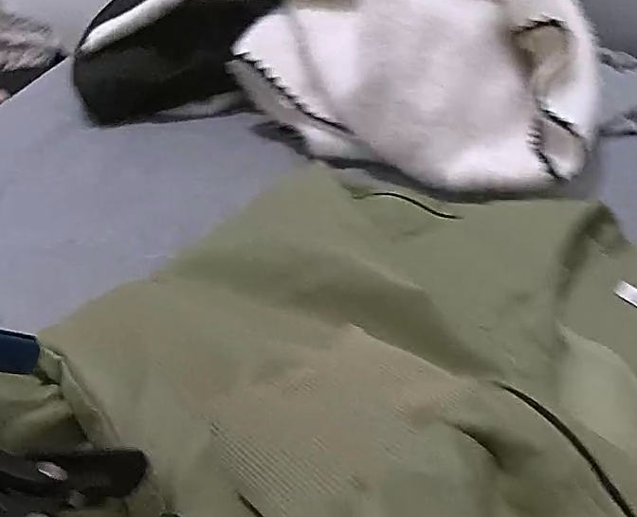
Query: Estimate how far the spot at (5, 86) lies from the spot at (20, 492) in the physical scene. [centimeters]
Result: 146.7 centimeters
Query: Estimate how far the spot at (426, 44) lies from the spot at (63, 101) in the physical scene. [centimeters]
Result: 39.3 centimeters
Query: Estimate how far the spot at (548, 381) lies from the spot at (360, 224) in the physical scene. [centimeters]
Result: 13.4 centimeters
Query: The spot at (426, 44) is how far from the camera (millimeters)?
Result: 389 millimeters
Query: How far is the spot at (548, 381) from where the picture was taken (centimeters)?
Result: 26.0 centimeters
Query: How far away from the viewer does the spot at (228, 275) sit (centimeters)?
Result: 32.5 centimeters
